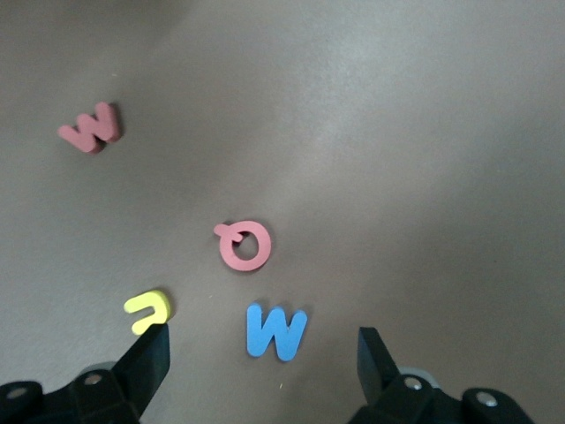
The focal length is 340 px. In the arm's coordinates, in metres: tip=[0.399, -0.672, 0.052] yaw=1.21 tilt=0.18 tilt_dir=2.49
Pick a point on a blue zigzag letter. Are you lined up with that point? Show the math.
Blue zigzag letter: pixel (259, 336)
Spot straight below the gripper: (264, 321)
Gap right in the image ≈ -0.003 m
Gap up in the image ≈ -0.009 m
Image right, in the arm's axes = (cos(yaw), sin(yaw)) = (cos(1.21), sin(1.21)) = (0.353, 0.936)
Image up, in the arm's axes = (-sin(yaw), cos(yaw)) = (-0.936, 0.353)
Move = gap right × image right + gap up × image up = -0.003 × (0.353, 0.936) + (-0.009) × (-0.936, 0.353) = (0.007, -0.006) m
New position = tip + move = (0.399, -0.672) + (0.007, -0.006) = (0.406, -0.678) m
Length of the move = √(0.007² + (-0.006)²) = 0.009 m
Lined up (within 0.02 m)? 0.009 < 0.02, so yes
